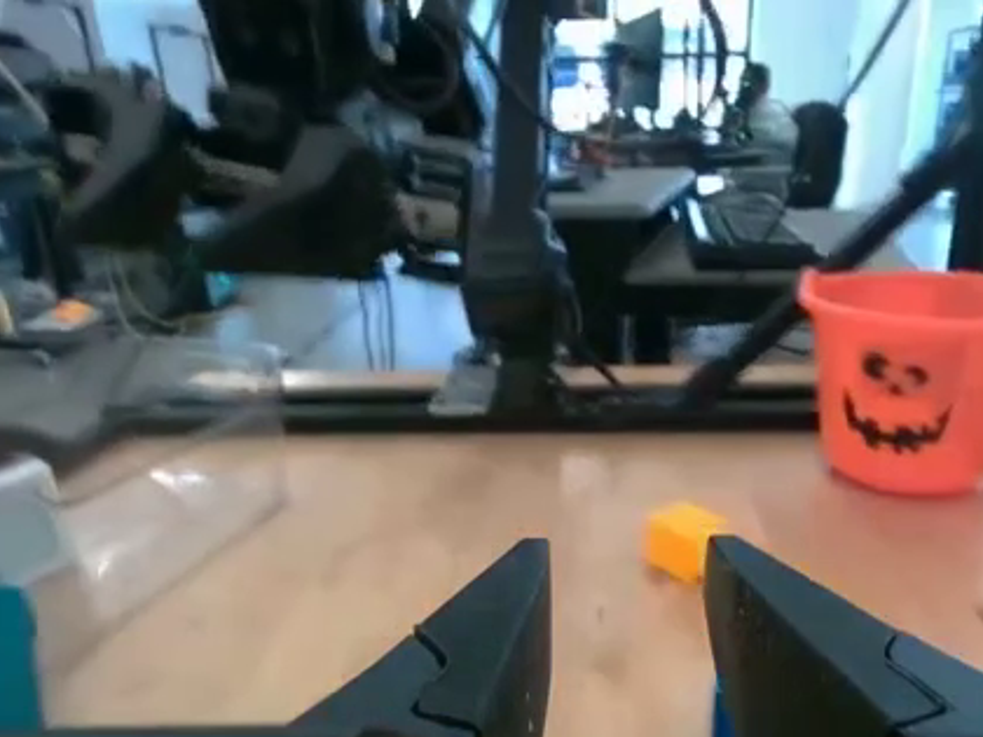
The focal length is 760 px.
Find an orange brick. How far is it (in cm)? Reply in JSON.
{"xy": [684, 525], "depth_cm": 44.0}
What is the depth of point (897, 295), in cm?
58.0
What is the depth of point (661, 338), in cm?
97.4
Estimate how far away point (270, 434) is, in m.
0.524
